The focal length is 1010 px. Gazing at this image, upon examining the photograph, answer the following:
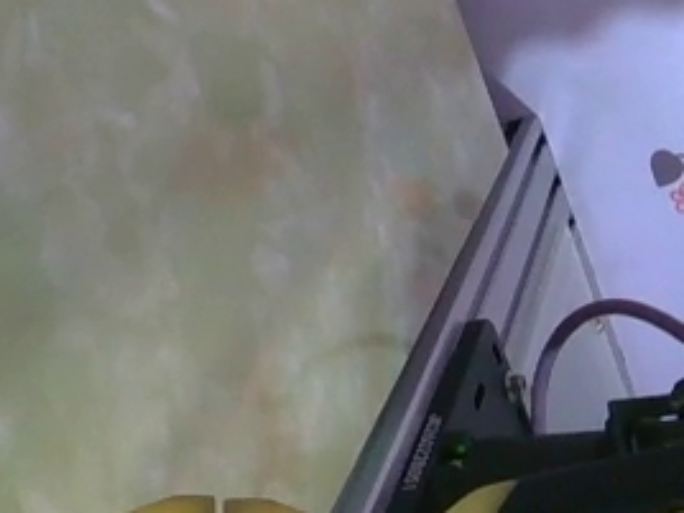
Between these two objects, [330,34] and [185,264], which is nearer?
[185,264]

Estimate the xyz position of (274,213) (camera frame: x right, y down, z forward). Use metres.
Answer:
(-0.023, -0.015, 0.333)

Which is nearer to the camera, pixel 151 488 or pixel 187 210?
pixel 151 488

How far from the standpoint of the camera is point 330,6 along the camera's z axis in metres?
0.403

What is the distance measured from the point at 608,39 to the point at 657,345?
0.704ft

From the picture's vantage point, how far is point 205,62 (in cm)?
31.1

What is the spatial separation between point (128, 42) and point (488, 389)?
245 millimetres

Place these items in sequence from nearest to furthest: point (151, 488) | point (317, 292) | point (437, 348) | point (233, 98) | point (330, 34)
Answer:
point (151, 488)
point (233, 98)
point (317, 292)
point (330, 34)
point (437, 348)

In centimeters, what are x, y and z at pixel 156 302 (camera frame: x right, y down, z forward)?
(-5.0, 1.2, 26.8)

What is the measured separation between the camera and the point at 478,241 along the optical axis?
0.512 meters

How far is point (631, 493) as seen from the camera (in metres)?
0.103

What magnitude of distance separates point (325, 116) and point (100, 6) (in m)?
0.131

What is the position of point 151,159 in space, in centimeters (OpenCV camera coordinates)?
(-5.3, -2.7, 27.7)

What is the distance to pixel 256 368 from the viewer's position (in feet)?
1.008

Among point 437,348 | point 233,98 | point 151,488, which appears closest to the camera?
point 151,488

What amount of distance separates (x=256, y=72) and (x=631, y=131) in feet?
1.214

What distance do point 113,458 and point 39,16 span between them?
0.112 m

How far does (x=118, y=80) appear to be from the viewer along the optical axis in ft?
0.880

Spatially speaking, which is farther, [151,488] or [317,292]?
[317,292]

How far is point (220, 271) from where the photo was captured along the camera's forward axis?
11.76 inches

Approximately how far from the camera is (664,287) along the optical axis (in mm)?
691

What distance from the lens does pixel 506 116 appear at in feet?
2.149

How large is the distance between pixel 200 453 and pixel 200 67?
0.117m
